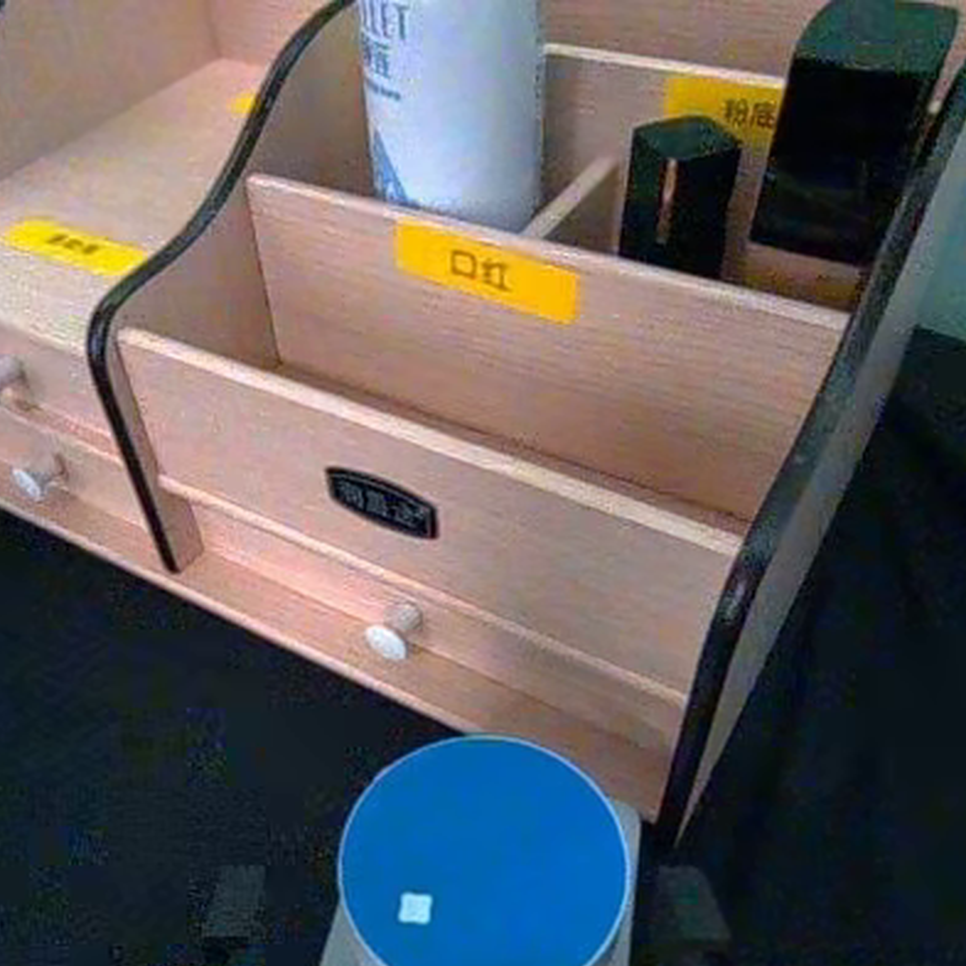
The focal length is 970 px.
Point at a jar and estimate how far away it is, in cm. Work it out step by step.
Pixel: (487, 873)
Opposite edges: (342, 891), (632, 891)
Span in the image = 632 − 342 = 290 px
Real span ≈ 5.2 cm
Depth = focal length × real span / span in the image = 970 × 5.2 / 290 = 17.4 cm
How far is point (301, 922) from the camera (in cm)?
22.9
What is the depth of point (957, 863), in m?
0.223
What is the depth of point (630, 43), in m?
0.288
